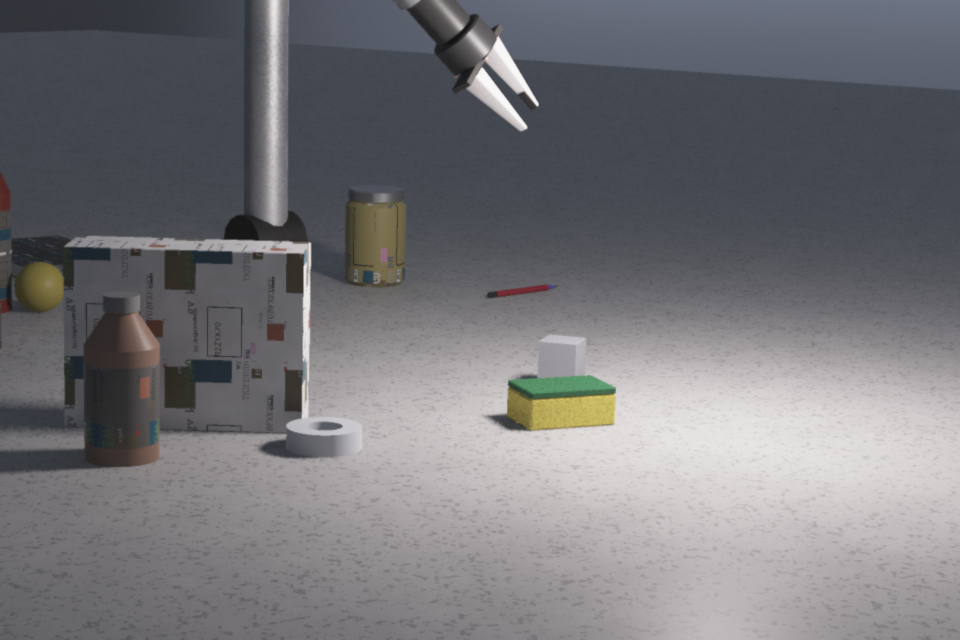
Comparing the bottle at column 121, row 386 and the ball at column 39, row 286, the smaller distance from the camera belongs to the bottle.
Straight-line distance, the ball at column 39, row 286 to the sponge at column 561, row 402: 0.73m.
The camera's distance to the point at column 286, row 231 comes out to 2.23m.
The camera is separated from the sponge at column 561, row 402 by 1.81m.
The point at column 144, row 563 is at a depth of 1.40m.
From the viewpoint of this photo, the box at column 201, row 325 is 1.75m away.
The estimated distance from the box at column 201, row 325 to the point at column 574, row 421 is 0.34m.
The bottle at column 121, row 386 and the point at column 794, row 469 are 0.56m apart.
